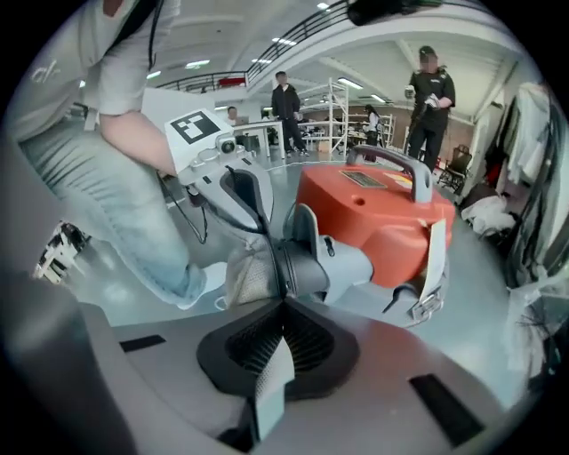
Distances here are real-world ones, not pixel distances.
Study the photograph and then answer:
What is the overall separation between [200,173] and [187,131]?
6.2cm

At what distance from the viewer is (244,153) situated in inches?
6.71

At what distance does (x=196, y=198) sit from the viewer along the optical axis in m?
0.17

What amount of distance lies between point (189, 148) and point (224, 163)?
0.156 feet

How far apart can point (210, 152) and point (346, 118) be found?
387.9 centimetres

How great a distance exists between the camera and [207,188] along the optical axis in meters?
0.14

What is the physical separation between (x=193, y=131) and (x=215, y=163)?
5.4 cm

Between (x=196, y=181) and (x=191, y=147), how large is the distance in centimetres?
4.5

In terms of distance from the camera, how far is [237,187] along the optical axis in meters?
0.18

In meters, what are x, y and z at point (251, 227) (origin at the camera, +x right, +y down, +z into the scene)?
(-0.034, -0.004, 0.135)

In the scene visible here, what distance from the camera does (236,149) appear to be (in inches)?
6.11

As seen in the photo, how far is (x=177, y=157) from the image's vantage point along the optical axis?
126mm

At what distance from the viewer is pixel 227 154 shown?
152 mm

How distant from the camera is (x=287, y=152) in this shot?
2828mm

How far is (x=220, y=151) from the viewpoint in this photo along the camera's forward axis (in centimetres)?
14.6

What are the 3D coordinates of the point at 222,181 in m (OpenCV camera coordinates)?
(-0.074, -0.059, 0.147)

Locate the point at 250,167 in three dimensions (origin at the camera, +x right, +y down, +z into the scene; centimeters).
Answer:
(-4.4, -8.3, 16.3)
